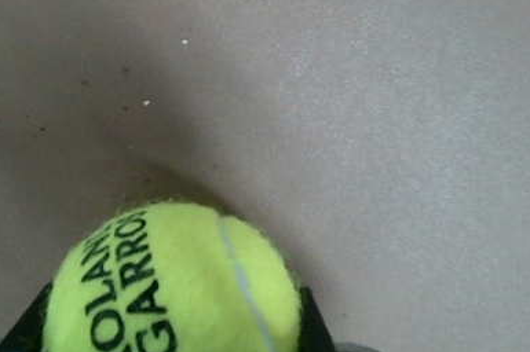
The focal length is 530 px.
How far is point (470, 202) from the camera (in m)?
0.163
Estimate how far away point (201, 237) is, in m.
0.132
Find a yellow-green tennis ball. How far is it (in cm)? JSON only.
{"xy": [172, 332], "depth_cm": 11.4}
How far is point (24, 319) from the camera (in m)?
0.133
